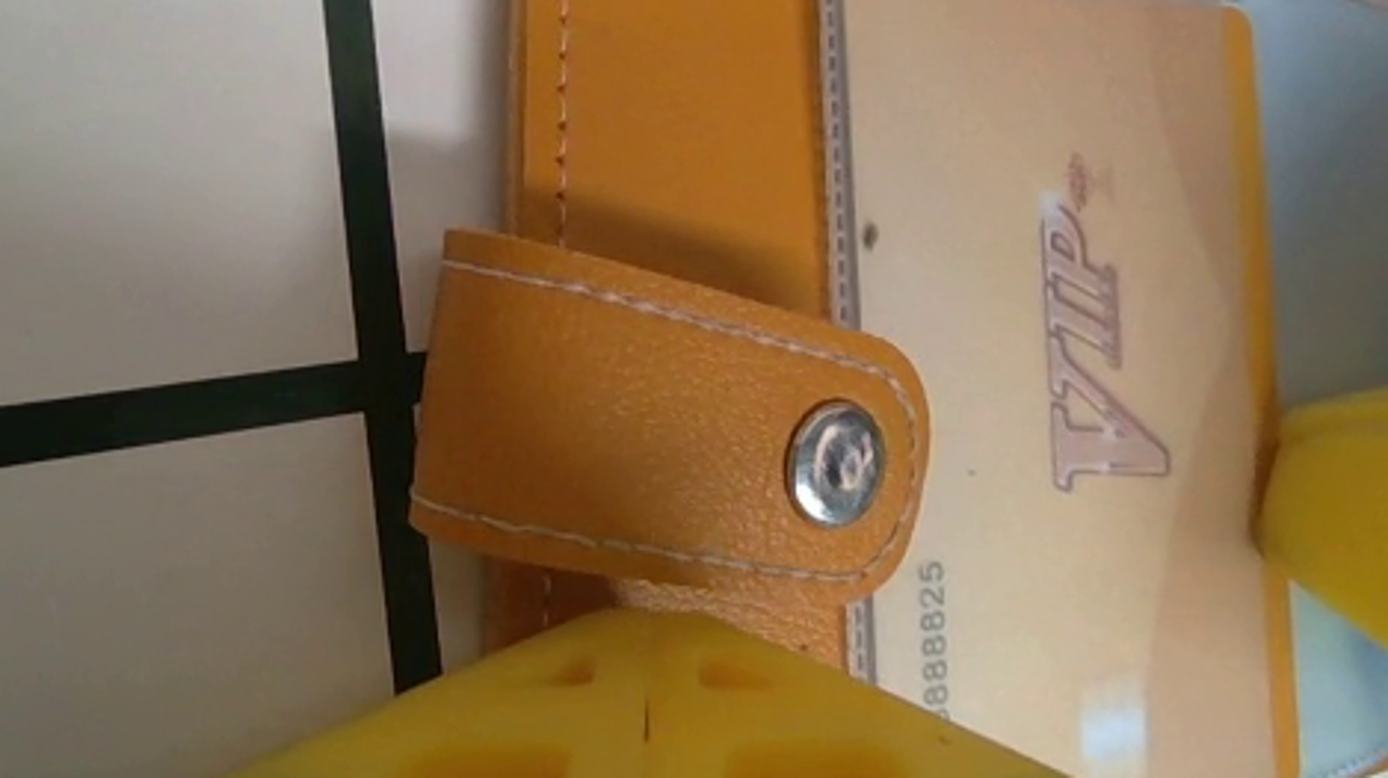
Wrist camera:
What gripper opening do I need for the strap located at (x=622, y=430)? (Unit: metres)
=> 0.020 m.
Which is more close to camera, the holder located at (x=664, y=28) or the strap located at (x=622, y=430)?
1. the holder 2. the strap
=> 2
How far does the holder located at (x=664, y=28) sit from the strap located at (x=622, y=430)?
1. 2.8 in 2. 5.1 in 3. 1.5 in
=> 3
